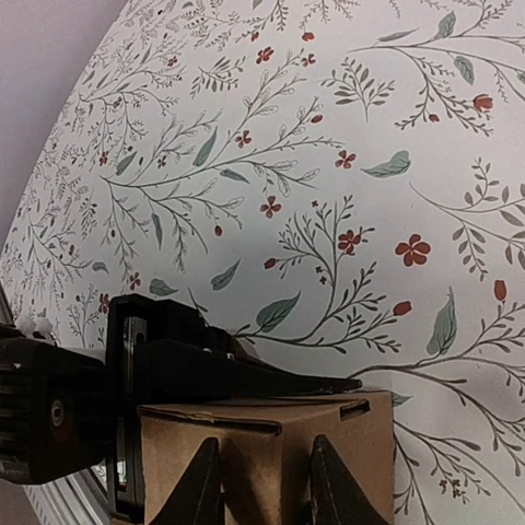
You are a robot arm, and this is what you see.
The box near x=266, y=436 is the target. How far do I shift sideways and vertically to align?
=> 0.000 meters to the right, 0.011 meters up.
